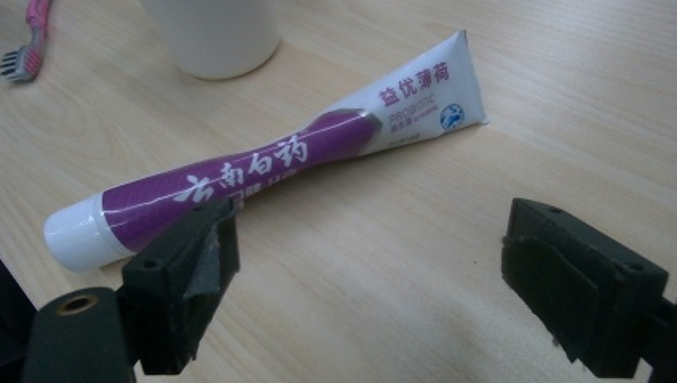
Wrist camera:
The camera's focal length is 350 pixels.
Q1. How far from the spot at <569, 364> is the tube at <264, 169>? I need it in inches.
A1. Approx. 5.1 in

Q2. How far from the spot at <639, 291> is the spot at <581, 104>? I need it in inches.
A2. Approx. 6.1 in

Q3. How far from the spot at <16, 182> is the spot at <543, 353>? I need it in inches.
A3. Approx. 9.9 in

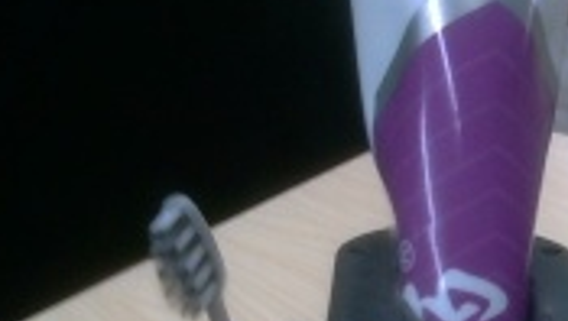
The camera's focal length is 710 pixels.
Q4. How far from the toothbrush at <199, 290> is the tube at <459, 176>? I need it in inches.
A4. Approx. 4.6 in

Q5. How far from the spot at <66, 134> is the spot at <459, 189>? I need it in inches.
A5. Approx. 21.6 in

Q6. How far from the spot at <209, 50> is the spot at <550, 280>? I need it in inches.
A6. Approx. 22.5 in

